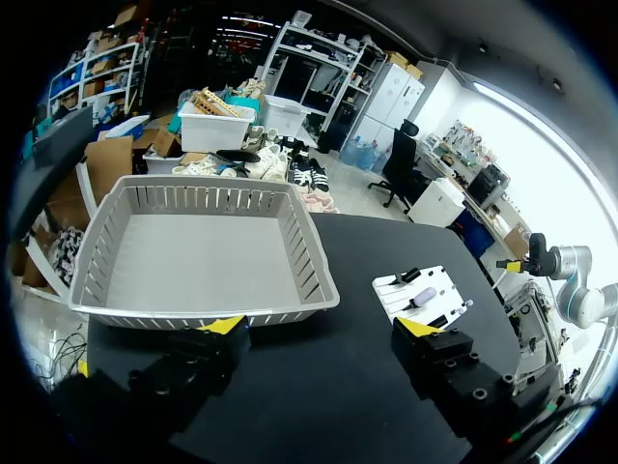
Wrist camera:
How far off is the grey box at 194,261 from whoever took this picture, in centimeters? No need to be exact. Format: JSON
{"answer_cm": 27}
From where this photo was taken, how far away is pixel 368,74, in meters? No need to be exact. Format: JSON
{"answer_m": 2.45}
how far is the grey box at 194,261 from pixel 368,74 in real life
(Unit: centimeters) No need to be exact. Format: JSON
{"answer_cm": 369}
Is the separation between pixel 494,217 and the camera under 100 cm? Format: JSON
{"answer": false}
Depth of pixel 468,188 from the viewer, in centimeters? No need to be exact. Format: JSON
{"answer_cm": 228}
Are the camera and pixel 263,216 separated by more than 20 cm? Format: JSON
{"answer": true}
